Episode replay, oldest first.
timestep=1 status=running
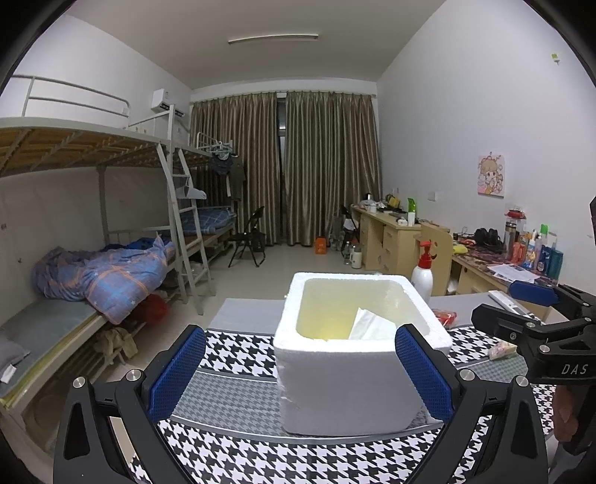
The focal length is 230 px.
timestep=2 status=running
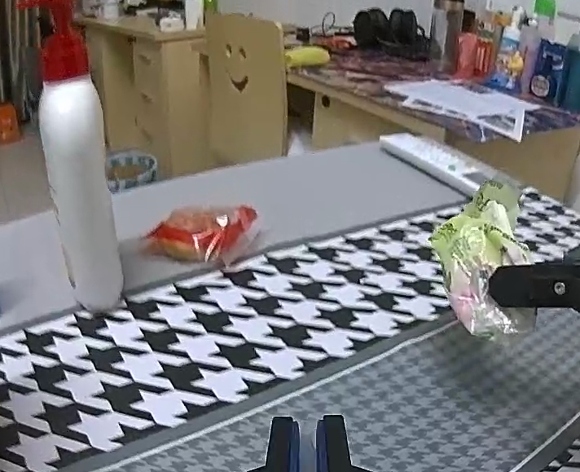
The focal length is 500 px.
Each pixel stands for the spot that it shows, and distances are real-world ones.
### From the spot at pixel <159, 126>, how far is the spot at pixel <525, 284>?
1.78 m

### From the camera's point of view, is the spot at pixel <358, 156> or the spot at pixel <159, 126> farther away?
the spot at pixel <159, 126>

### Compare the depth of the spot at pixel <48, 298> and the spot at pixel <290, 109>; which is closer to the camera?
the spot at pixel <48, 298>

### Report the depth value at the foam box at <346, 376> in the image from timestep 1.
0.19 m

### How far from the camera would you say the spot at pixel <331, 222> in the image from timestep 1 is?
3.73 m

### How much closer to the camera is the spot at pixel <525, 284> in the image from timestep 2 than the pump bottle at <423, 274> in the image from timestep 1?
0.20 m

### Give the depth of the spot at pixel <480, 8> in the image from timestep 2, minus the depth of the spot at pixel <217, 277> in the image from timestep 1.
-1.44 m

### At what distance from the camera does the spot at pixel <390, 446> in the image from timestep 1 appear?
0.20 m

